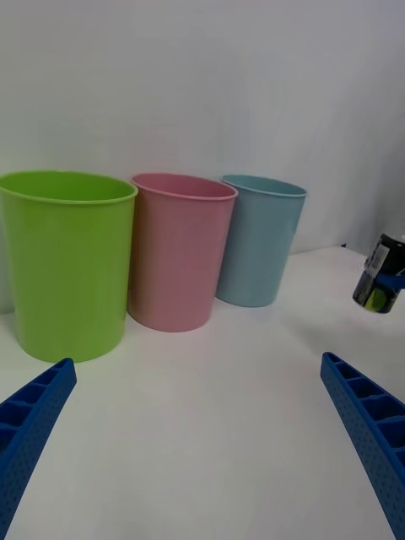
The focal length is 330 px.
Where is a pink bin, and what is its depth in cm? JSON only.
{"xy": [179, 237], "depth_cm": 46.7}
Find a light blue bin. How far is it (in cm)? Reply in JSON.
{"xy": [263, 224], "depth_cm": 57.1}
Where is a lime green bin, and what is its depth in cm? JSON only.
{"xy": [67, 254], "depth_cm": 37.9}
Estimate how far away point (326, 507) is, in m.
0.311
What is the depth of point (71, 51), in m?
0.436
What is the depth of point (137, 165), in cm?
55.8
